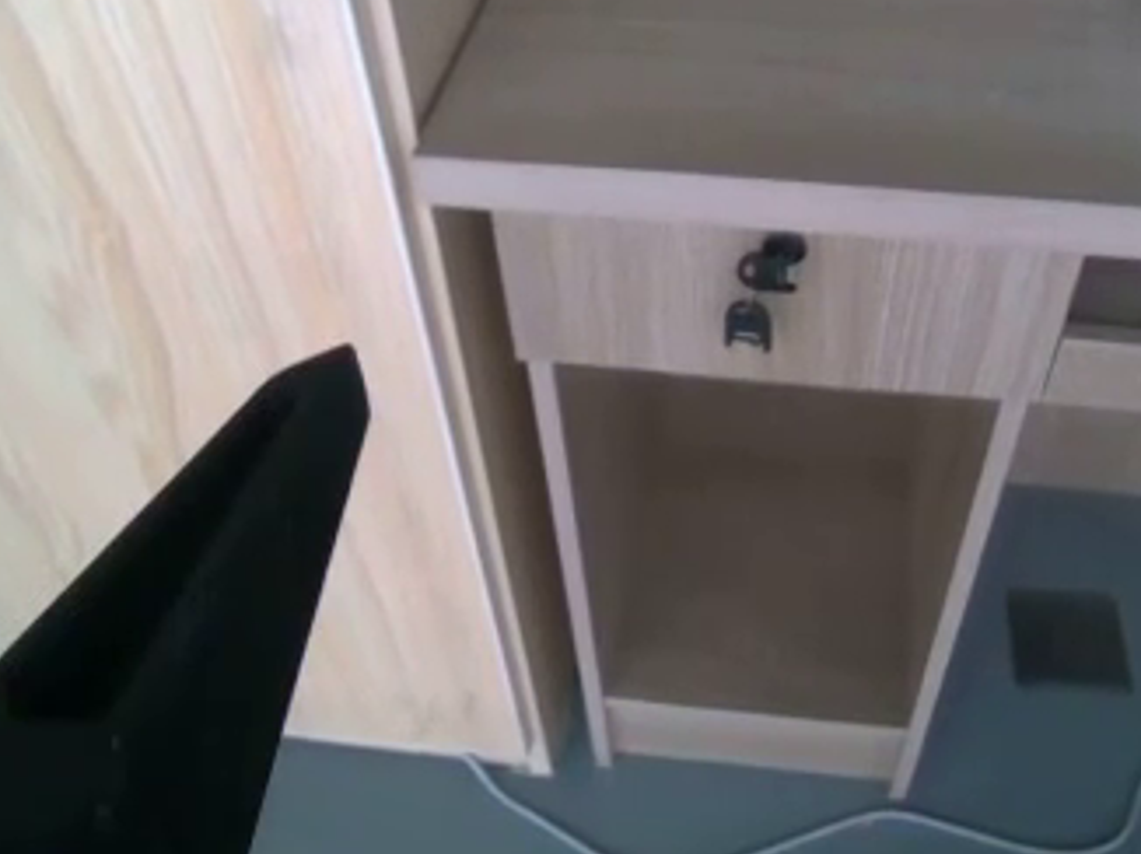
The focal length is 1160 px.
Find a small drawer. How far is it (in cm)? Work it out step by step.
Location: (904, 316)
Edges: (507, 288), (1059, 327)
Span in pixels = sqrt((1059 - 507)^2 + (327 - 288)^2) = 553 px
Actual span: about 29.2 cm
Depth = focal length * actual span / span in pixels = 1160 * 29.2 / 553 = 61.3 cm
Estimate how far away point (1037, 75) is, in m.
0.600
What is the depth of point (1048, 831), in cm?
106.3
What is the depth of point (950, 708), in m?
1.131
